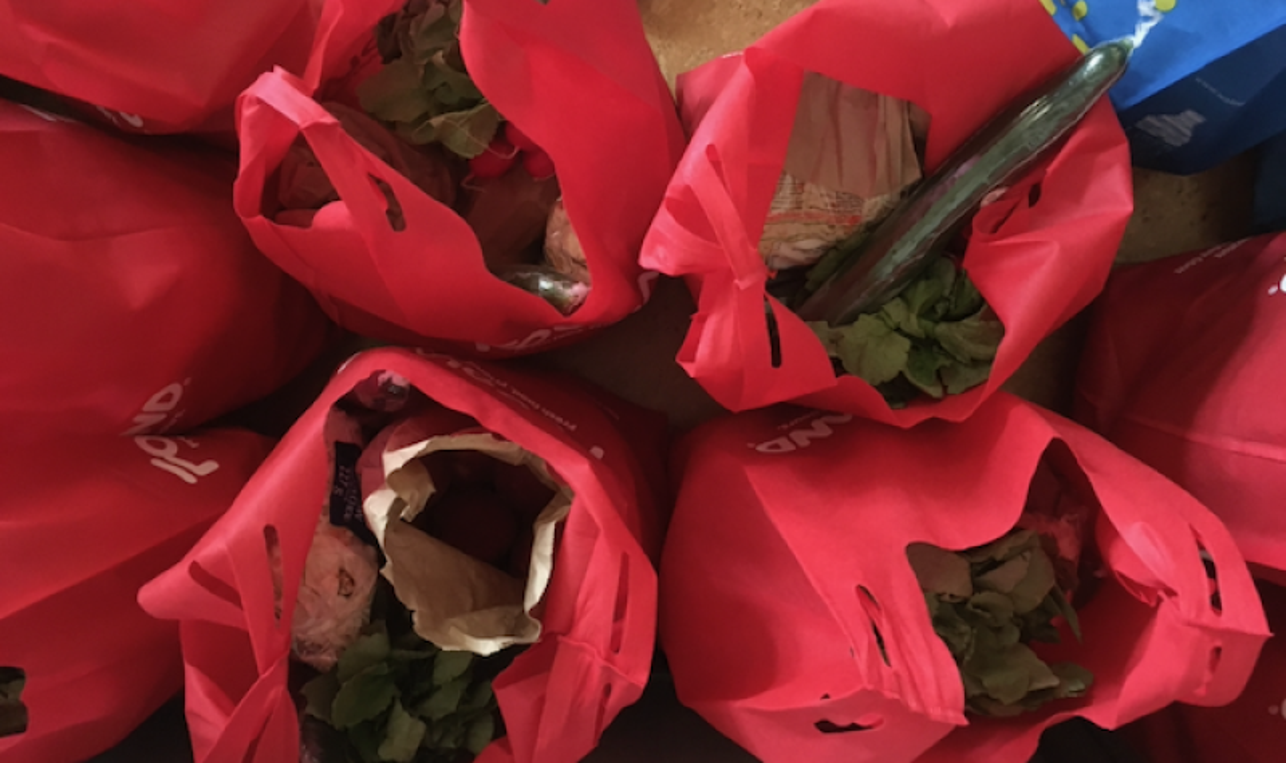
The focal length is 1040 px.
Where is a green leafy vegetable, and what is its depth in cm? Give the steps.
Location: (1000, 620)
Opposite edges: (962, 551), (1042, 704)
Size in the image = sqrt((1042 - 962)^2 + (704 - 551)^2) = 173 px
Physical size ≈ 12.6 cm
Distance = focal length * physical size / size in the image = 1040 * 12.6 / 173 = 75.7 cm
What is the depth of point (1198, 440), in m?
0.821
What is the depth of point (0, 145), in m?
0.699
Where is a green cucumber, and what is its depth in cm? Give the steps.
Location: (963, 187)
Opposite edges: (806, 318), (1127, 39)
Size in the image = sqrt((1127 - 806)^2 + (318 - 39)^2) = 425 px
Physical size ≈ 30.8 cm
Distance = focal length * physical size / size in the image = 1040 * 30.8 / 425 = 75.4 cm
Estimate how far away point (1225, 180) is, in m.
1.040
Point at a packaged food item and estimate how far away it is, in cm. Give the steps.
Location: (838, 171)
Opposite edges: (782, 269), (881, 95)
Size in the image = sqrt((881 - 782)^2 + (269 - 95)^2) = 200 px
Physical size ≈ 15.2 cm
Distance = focal length * physical size / size in the image = 1040 * 15.2 / 200 = 79.0 cm
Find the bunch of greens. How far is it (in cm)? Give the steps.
Location: (920, 338)
Opposite edges: (836, 360), (997, 318)
Size in the image = sqrt((997 - 836)^2 + (360 - 318)^2) = 166 px
Physical size ≈ 12.6 cm
Distance = focal length * physical size / size in the image = 1040 * 12.6 / 166 = 78.9 cm
